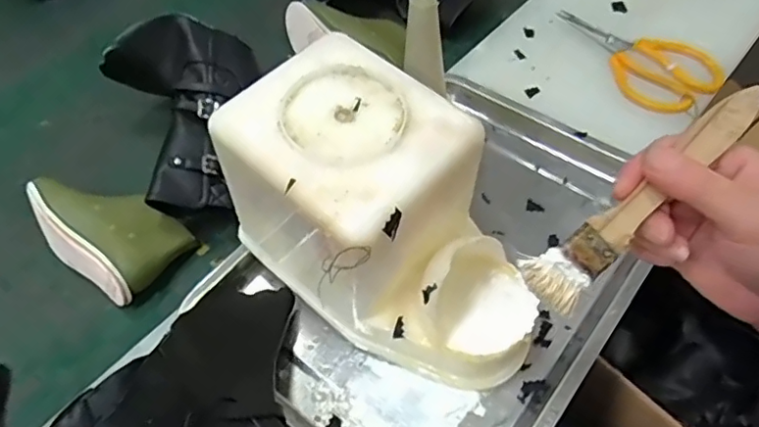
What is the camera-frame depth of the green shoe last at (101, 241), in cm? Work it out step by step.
Edge pixels: (28, 181), (154, 281)
True size parallel to the image plane ≈ 16.0 cm
Size in pixels = √((154 - 28)² + (281 - 181)²) = 161 px
Focal length ≈ 580 px
Depth = focal length · true size / size in pixels = 580 · 16.0 / 161 = 57.6 cm
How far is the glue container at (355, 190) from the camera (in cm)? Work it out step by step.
Edge pixels: (223, 104), (518, 370)
True size parallel to the image plane ≈ 29.4 cm
Size in pixels = √((518 - 223)² + (370 - 104)²) = 397 px
Depth = focal length · true size / size in pixels = 580 · 29.4 / 397 = 43.0 cm
